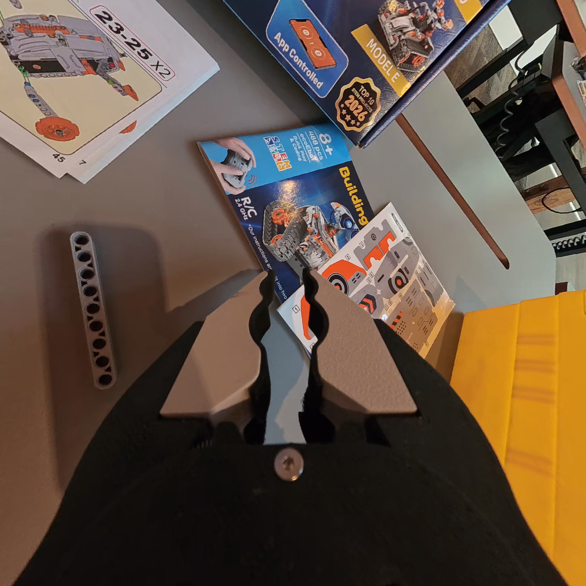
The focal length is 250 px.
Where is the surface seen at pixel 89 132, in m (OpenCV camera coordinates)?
(-0.104, -0.082, 0.125)

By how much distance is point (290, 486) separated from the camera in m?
0.047

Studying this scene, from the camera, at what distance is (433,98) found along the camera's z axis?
31.9cm

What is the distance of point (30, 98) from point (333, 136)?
0.611 ft

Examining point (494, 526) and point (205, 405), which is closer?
point (494, 526)

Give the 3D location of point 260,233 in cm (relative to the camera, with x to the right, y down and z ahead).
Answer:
(-2.1, -3.9, 16.3)

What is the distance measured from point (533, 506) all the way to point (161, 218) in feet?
0.923

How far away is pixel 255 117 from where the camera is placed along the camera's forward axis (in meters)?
0.179

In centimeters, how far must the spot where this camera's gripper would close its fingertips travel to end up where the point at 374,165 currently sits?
15.9

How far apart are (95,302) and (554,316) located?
0.316 meters

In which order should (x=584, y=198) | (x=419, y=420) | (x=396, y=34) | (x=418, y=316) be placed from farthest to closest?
(x=584, y=198) → (x=418, y=316) → (x=396, y=34) → (x=419, y=420)

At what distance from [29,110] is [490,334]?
0.357 meters

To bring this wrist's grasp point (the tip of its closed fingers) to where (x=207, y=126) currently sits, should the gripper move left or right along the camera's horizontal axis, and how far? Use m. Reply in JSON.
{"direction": "left", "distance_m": 0.054}

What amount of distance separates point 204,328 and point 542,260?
574mm

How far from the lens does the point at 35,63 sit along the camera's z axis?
0.389ft

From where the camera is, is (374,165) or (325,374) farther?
(374,165)

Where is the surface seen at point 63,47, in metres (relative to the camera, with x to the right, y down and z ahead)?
(-0.117, -0.125, 0.125)

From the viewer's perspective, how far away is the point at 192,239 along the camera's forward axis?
0.144m

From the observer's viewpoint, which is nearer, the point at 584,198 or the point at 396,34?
the point at 396,34

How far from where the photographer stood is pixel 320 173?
0.642 ft

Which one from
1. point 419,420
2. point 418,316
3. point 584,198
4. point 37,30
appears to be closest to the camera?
point 419,420

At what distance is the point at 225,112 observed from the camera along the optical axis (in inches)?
6.58

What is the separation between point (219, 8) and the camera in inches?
6.97

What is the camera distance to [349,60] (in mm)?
159

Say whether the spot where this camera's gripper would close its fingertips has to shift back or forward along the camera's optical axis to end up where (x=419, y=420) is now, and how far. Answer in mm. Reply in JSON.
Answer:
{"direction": "back", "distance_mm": 91}

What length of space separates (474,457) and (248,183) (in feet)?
0.552

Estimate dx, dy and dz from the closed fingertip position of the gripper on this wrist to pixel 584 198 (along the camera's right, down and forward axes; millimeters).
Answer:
(1509, -475, 1117)
